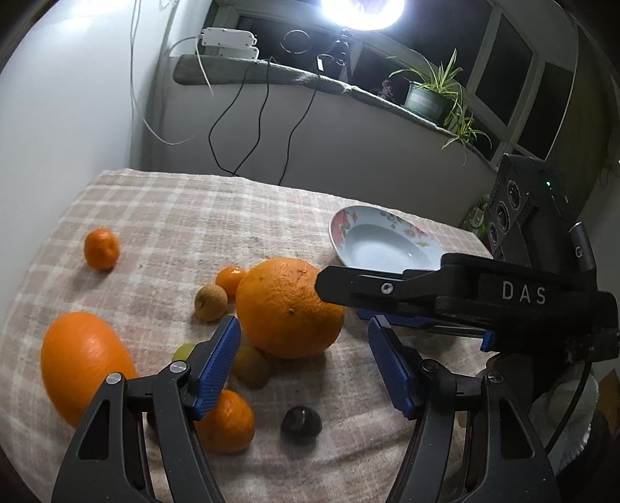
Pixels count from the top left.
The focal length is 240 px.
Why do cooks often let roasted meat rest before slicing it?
Resting helps the meat keep more of its juices when it is cut.

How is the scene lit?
A bright lamp at the top lights the scene, while the windows behind it are dark.

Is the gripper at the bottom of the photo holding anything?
No, its jaws are open and it does not appear to be holding anything.

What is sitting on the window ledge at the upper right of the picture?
A potted green plant

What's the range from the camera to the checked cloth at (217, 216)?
Depth: 26.0 cm.

